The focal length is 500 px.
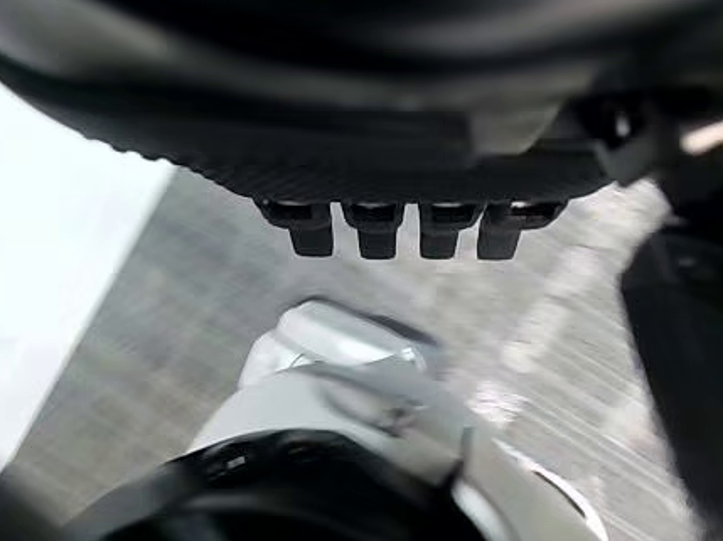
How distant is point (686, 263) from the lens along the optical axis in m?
0.05

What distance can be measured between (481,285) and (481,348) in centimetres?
7.6

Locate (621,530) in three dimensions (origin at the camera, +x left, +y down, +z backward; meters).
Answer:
(-0.307, 0.306, -0.543)

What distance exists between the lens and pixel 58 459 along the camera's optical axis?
74.5cm

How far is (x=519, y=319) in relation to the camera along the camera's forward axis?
58.1 centimetres

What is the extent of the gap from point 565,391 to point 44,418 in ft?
2.39

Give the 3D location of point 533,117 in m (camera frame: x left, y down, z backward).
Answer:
(-0.017, -0.015, -0.050)

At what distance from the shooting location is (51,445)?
0.75 meters

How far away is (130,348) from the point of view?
71.7 centimetres

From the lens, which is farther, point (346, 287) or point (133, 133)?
point (346, 287)

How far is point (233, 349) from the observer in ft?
2.21

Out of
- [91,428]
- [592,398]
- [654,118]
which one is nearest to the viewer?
[654,118]

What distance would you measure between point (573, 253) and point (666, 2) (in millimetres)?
573

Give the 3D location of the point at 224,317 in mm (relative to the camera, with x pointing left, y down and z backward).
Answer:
(179, 64, -680)

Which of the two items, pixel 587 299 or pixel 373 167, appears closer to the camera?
pixel 373 167

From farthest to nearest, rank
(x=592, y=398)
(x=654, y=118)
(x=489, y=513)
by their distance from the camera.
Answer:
1. (x=592, y=398)
2. (x=489, y=513)
3. (x=654, y=118)

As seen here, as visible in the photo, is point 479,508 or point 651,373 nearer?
point 651,373

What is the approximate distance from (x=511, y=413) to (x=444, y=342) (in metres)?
0.12

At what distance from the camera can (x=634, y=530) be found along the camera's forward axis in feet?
1.77

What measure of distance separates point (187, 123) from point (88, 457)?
81.9 centimetres

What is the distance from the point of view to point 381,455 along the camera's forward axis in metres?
0.12

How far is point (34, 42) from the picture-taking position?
2.18 inches
